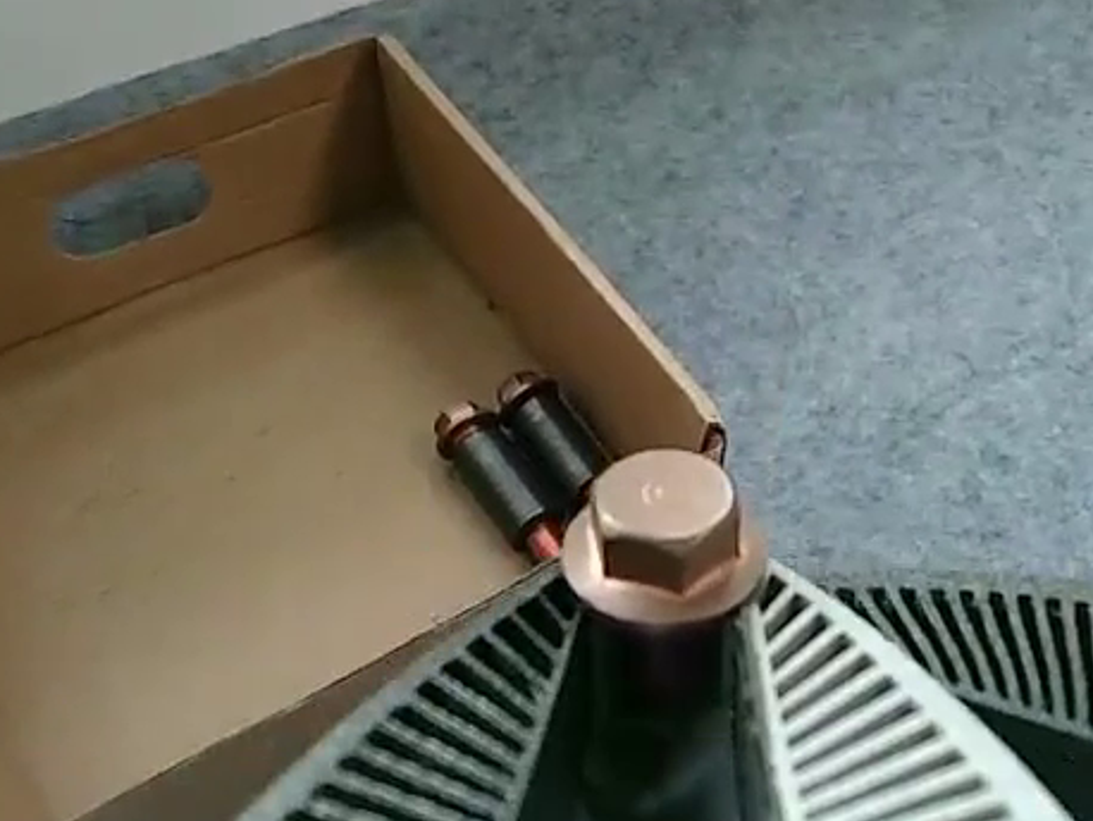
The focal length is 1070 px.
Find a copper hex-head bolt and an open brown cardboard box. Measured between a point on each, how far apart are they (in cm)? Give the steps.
Copper hex-head bolt: at (655, 528), depth ≈ 11.0 cm
Open brown cardboard box: at (530, 242), depth ≈ 31.0 cm
Gap in the image plane ≈ 7.4 cm
Depth gap = 31.0 − 11.0 = 20.0 cm
Distance = √(gap in the image plane² + depth gap²) = √(7.4² + 20.0²) = 21.3 cm
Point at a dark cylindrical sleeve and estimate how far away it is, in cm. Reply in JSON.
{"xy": [645, 726], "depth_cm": 11.9}
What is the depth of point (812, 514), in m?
0.327
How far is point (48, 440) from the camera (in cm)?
32.0
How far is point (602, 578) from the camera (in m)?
0.116
